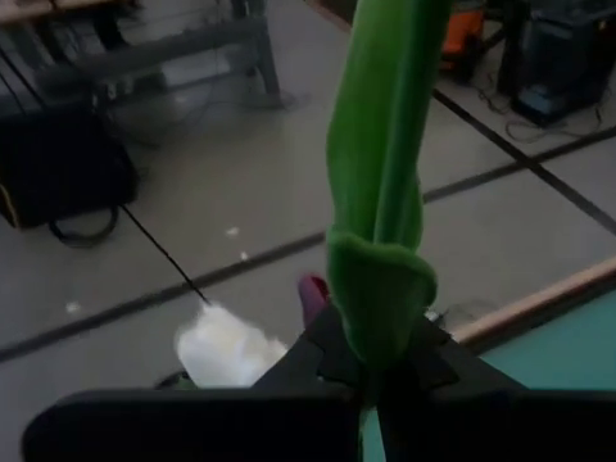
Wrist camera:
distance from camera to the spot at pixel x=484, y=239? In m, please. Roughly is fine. Around 1.80 metres.
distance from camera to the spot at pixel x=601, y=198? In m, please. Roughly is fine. Around 1.89 metres.
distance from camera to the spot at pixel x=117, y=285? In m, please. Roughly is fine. Around 1.84 metres.
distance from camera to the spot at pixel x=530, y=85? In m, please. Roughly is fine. Around 2.36 metres.
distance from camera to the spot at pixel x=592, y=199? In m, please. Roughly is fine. Around 1.89 metres.
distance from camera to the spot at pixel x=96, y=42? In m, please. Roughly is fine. Around 2.38 metres.
